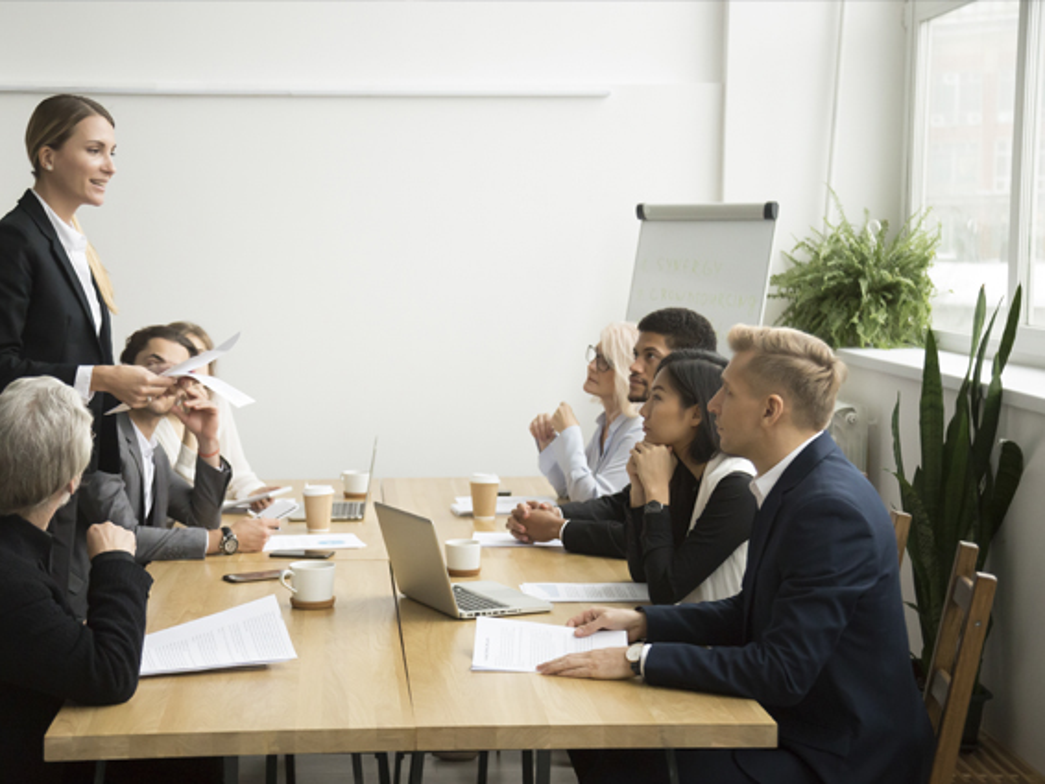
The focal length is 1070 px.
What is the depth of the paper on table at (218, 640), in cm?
191.1
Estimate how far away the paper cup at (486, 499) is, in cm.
313.1
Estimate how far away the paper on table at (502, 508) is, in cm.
332.8
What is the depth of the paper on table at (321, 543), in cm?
282.6
